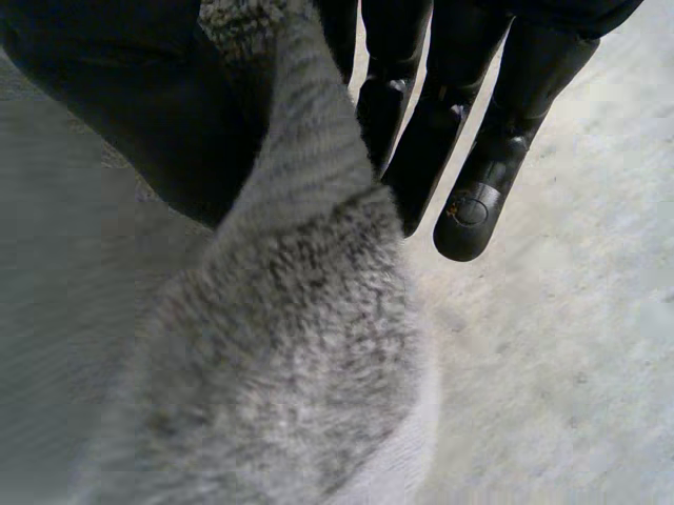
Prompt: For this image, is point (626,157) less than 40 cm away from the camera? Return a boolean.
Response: False

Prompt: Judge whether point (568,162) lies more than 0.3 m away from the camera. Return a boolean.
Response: True

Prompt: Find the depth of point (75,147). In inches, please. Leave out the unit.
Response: 23.4

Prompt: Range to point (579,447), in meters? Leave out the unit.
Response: 0.514

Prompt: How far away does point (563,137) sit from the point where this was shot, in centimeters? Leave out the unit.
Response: 64.6

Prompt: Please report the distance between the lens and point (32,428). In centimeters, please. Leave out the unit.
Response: 48.9

